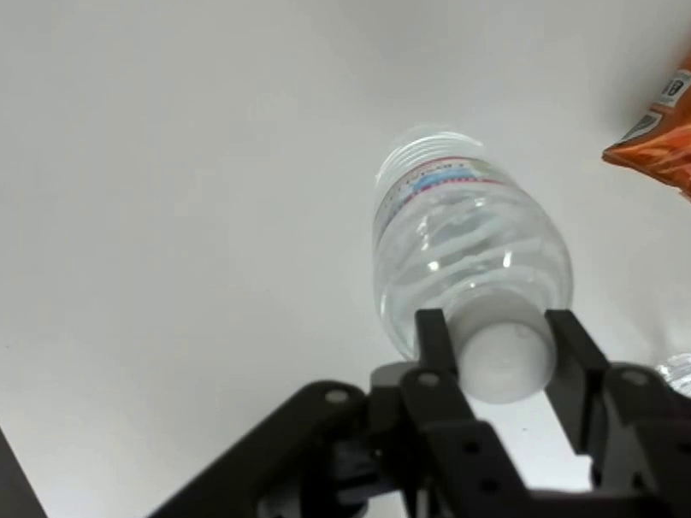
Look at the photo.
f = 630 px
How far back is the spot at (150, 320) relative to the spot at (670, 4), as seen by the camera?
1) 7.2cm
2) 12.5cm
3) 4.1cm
2
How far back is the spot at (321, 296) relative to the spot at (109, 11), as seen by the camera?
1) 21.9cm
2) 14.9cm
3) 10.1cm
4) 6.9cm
4
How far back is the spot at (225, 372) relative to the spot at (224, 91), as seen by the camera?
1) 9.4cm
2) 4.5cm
1
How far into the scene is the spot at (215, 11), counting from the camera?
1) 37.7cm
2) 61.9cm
1
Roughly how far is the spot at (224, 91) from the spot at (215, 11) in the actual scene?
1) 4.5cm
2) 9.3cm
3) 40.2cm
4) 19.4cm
1
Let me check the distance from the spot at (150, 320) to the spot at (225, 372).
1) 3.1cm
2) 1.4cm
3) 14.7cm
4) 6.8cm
4
